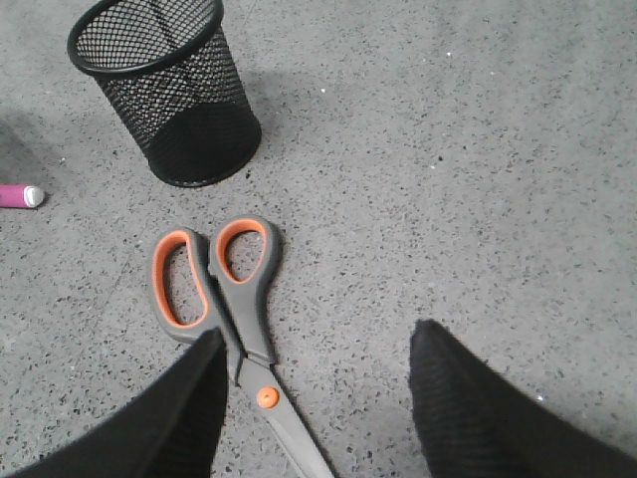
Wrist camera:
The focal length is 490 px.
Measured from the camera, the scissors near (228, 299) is 26 centimetres away.
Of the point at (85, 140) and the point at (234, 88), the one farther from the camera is the point at (85, 140).
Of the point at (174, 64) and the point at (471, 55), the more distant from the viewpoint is the point at (471, 55).
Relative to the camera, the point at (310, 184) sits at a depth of 31 centimetres.
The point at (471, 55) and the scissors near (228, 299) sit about 25 centimetres from each other.
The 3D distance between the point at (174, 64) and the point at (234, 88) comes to 6 centimetres.
